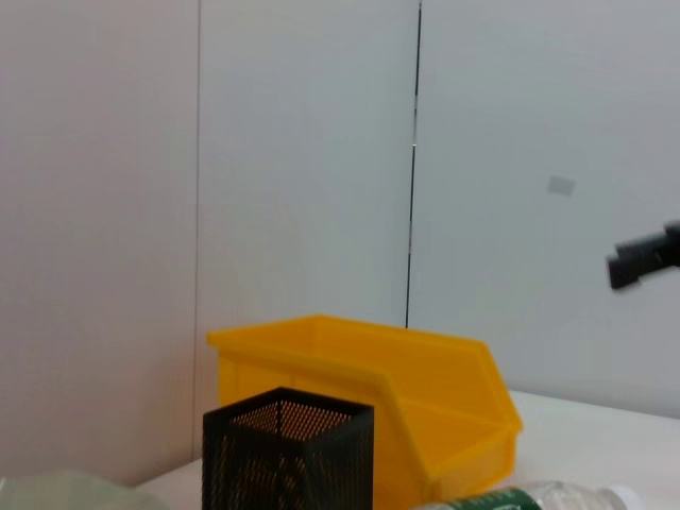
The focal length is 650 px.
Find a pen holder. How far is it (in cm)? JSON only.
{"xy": [288, 445], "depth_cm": 32.4}
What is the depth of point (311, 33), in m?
0.698
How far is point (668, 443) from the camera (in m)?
0.641
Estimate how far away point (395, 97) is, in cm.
85.1
